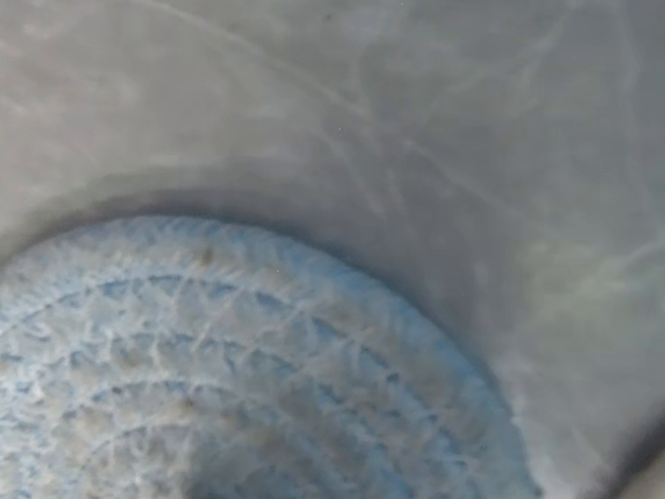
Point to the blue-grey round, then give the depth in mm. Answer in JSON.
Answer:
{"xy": [120, 401], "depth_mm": 91}

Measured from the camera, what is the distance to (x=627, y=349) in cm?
9.2

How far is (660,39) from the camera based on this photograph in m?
0.078

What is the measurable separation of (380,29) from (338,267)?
0.102 ft

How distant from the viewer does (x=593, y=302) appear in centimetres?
8.9

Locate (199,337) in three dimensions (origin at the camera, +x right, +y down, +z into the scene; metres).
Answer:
(-0.020, 0.012, 0.087)

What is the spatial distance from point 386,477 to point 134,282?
1.83 inches

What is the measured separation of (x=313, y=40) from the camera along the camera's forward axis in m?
0.079

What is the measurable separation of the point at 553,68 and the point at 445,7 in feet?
0.050

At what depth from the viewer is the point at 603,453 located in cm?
9.8

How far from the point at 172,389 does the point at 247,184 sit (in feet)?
0.106

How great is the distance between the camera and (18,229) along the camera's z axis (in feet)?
0.290

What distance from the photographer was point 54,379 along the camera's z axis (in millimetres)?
91

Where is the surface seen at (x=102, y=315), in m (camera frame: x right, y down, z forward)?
(-0.036, 0.010, 0.087)

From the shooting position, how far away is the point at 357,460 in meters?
0.093
